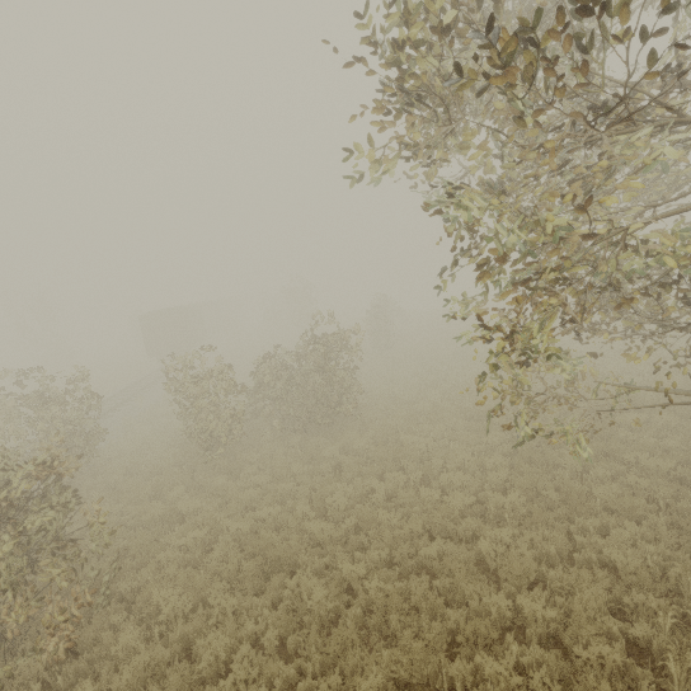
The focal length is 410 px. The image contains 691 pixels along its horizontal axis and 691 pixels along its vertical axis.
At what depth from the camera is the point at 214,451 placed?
16.4 metres

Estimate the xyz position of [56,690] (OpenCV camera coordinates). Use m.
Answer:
(-4.87, 5.82, 7.13)

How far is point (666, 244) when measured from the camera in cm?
375

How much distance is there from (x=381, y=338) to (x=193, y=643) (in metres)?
22.7

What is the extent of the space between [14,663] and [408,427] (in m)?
11.3

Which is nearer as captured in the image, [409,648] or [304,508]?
[409,648]

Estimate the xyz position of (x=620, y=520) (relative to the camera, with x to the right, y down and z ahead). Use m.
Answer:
(5.77, 3.66, 8.51)

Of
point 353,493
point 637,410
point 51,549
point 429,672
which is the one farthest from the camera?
point 637,410

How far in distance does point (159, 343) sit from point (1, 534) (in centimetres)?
2944

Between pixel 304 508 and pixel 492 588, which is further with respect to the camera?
pixel 304 508

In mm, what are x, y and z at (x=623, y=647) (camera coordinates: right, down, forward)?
(3955, 4293, 5832)

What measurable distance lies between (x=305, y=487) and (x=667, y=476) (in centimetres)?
919

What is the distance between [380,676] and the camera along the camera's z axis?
591 centimetres

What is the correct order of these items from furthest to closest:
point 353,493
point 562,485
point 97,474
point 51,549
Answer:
point 97,474, point 353,493, point 562,485, point 51,549

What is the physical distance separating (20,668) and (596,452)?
12.9 metres

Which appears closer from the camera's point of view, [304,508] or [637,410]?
[304,508]

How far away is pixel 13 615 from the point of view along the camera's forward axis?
6.62 meters

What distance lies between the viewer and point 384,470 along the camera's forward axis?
506 inches

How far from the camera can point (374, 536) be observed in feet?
31.0

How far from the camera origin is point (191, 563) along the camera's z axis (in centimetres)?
977

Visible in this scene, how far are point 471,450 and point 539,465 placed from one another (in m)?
2.39

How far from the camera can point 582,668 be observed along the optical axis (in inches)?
231

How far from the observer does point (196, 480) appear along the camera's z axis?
46.1ft
